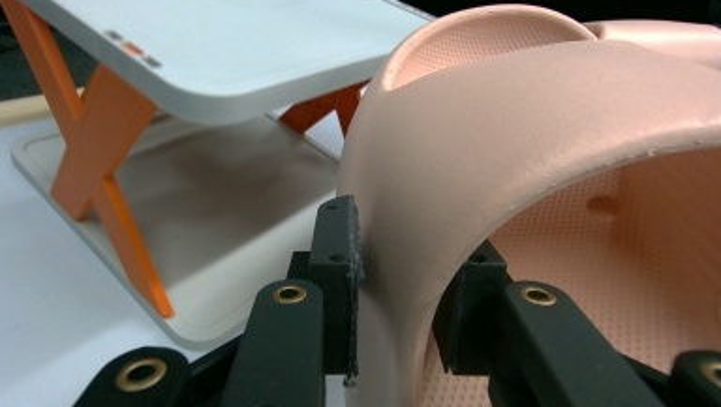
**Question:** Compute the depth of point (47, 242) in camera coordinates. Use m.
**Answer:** around 0.279m

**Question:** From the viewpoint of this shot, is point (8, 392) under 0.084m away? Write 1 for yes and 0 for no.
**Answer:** 0

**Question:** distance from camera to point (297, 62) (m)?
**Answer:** around 0.189m

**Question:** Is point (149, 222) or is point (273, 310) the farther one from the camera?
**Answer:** point (149, 222)

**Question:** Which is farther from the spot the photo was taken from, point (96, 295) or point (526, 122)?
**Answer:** point (96, 295)

